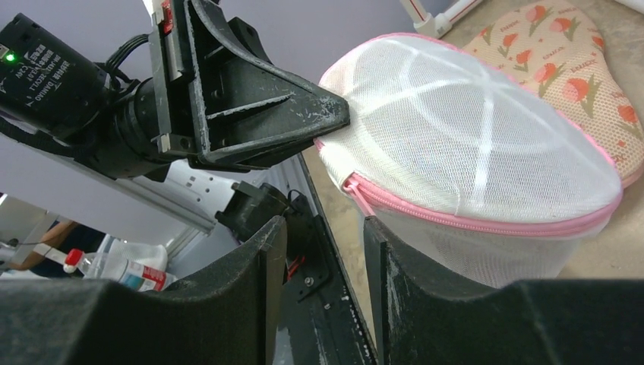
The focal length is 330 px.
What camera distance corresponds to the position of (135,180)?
2.296ft

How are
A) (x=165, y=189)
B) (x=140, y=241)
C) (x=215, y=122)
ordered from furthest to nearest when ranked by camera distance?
1. (x=140, y=241)
2. (x=165, y=189)
3. (x=215, y=122)

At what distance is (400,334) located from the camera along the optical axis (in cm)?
7.8

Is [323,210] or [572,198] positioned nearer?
[572,198]

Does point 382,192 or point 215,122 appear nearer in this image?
point 382,192

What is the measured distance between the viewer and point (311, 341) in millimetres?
438

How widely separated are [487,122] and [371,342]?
0.321 metres

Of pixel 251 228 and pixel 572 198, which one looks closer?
pixel 572 198

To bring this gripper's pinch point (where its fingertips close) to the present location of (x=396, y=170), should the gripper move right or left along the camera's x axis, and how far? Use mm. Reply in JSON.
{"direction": "right", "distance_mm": 32}

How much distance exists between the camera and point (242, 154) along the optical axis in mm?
184

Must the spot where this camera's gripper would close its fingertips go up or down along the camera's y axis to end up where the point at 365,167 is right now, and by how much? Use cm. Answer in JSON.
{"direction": "up", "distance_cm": 2.5}

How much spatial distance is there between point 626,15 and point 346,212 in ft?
1.380

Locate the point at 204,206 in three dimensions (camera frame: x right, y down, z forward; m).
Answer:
(-0.173, 0.026, 0.462)

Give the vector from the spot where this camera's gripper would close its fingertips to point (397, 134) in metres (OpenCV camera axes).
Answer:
(0.034, -0.040, 0.006)

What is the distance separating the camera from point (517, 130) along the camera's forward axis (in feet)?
0.497

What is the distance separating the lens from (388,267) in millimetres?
94

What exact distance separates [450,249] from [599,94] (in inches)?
11.09

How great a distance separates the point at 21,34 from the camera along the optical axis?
7.23 inches

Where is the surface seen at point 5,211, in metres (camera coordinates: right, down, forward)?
(-0.931, 0.066, 0.941)

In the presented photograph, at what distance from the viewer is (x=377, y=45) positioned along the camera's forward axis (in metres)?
0.183

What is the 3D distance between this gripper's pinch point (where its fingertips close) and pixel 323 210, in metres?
0.424

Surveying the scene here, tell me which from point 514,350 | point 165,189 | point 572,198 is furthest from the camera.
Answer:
point 165,189

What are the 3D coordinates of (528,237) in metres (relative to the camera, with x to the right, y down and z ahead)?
(0.088, 0.022, 0.144)

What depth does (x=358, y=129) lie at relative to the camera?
0.163 metres

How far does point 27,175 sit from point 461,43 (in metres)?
0.986

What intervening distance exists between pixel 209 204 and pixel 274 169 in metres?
0.303

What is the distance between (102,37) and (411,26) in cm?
56.5
